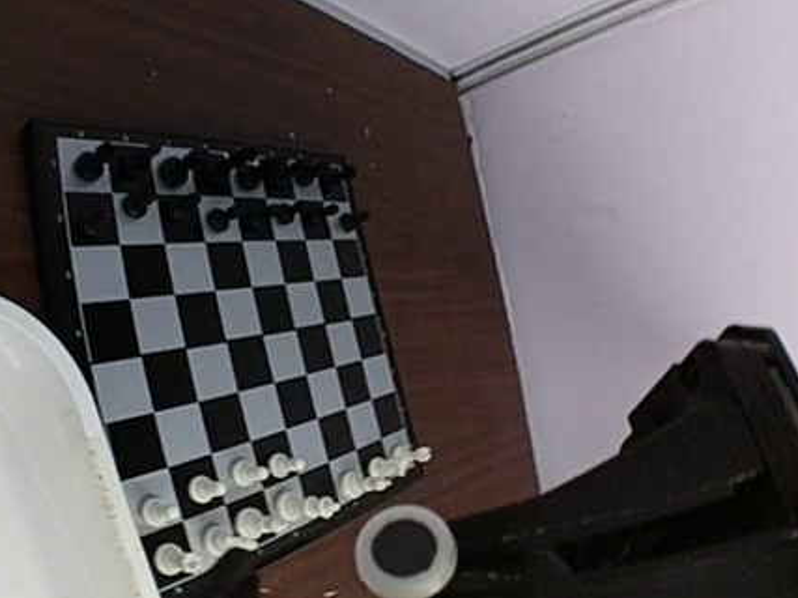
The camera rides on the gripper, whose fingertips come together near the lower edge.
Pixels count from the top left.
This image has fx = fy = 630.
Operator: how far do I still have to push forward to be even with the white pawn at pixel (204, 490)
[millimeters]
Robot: 179 millimeters
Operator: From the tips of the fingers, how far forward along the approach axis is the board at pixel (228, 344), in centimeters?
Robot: 25.9 centimeters
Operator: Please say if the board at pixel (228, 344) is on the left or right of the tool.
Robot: left
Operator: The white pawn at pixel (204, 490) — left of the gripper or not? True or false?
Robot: true
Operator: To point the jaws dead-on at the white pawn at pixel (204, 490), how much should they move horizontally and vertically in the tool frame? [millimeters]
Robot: left: 104 millimeters and down: 168 millimeters
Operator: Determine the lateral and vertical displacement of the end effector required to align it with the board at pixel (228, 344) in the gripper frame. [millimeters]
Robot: left: 101 millimeters and down: 121 millimeters
